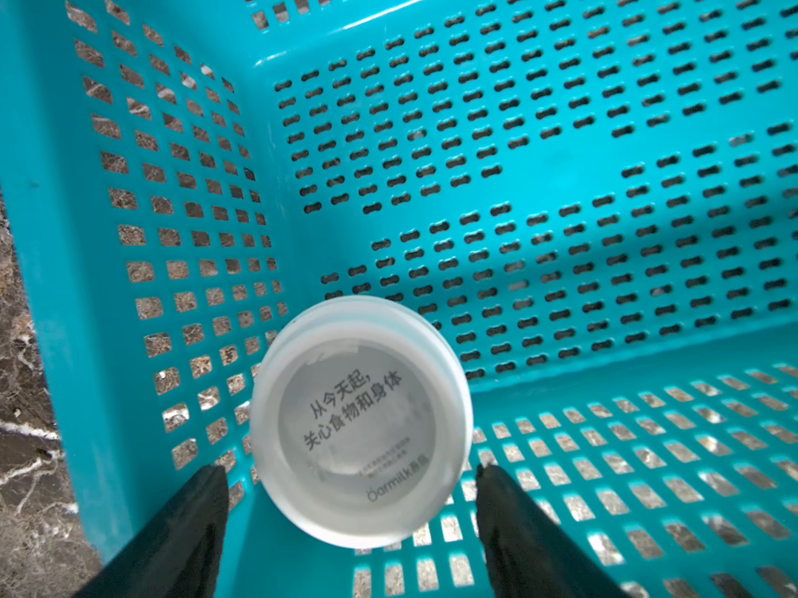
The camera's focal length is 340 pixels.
Centering the claw on the turquoise basket at (564, 171) means moving it 102 mm right and 63 mm up.
The gripper is lined up with the yogurt cup at (361, 405) once it moves 3 mm right and 9 mm up.
